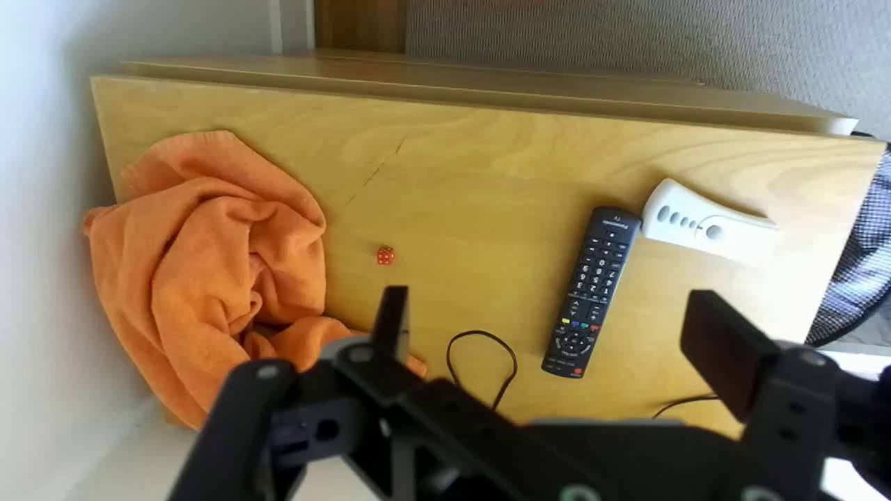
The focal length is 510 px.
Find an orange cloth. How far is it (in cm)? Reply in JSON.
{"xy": [205, 249], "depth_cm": 52.0}
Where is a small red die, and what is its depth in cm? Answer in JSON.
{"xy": [385, 252], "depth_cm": 58.8}
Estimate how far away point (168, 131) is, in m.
0.561
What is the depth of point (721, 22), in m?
1.111
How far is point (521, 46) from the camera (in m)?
1.188
